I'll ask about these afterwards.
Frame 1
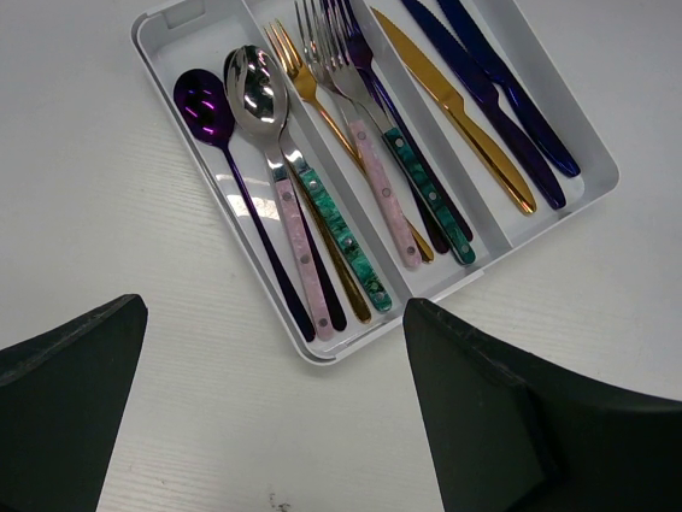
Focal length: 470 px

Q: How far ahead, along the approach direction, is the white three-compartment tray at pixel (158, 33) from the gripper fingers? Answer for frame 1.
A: 25.4 centimeters along the approach axis.
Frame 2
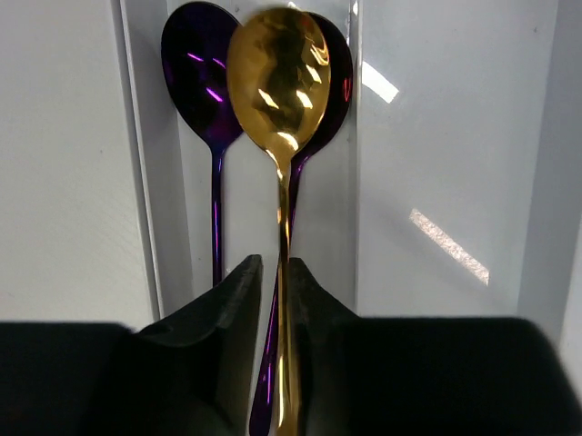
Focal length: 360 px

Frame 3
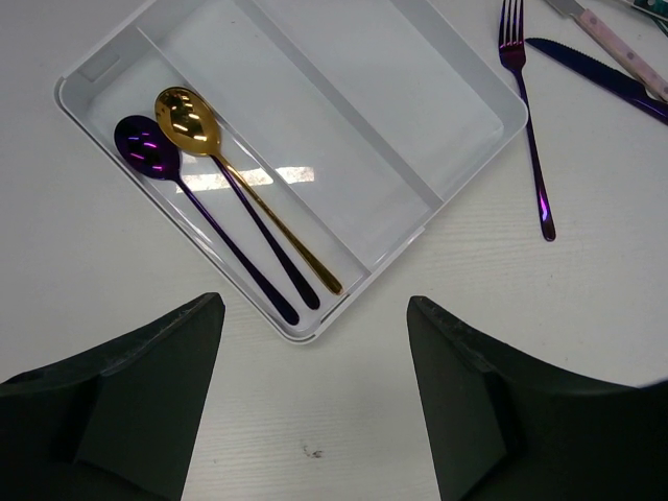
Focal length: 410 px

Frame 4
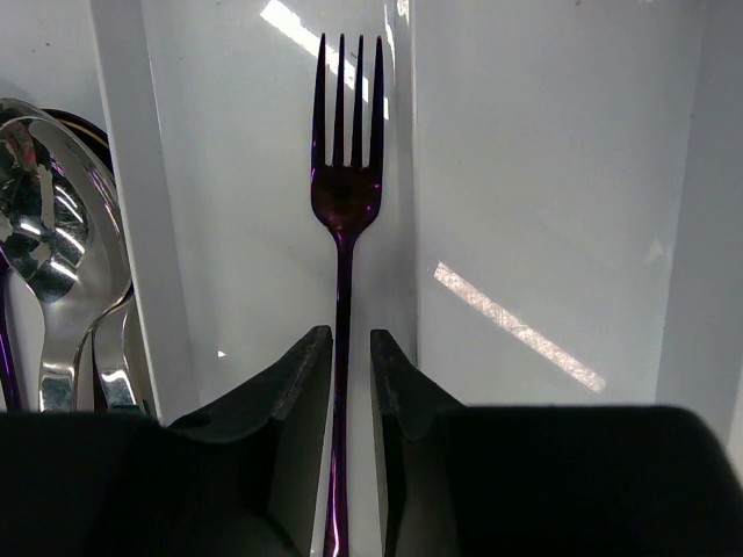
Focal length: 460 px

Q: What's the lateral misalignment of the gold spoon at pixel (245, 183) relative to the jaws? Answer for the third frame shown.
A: It's 6.5 centimeters to the left.
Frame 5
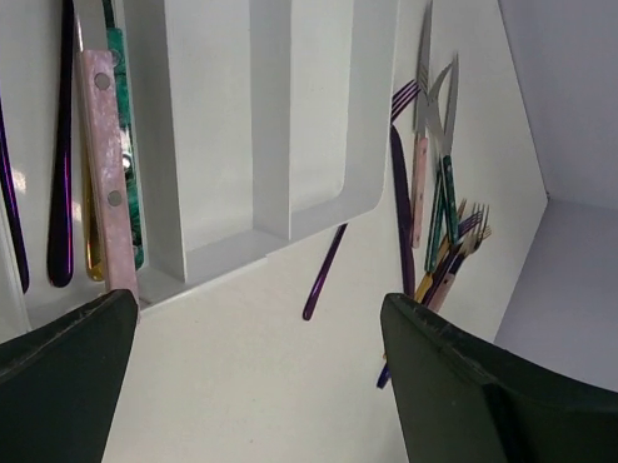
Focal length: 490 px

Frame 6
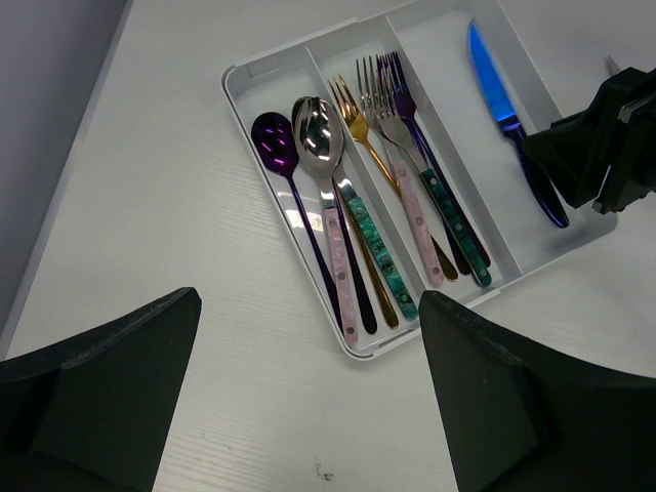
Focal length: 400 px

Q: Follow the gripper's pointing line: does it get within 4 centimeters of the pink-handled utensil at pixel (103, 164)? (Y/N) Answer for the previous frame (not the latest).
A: N
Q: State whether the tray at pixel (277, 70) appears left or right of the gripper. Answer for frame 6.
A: From what I can see, left.
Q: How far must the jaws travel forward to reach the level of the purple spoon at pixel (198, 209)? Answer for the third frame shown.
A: Estimated 15.9 centimeters.
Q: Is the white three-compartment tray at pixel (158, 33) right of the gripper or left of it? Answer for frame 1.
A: My answer: left.
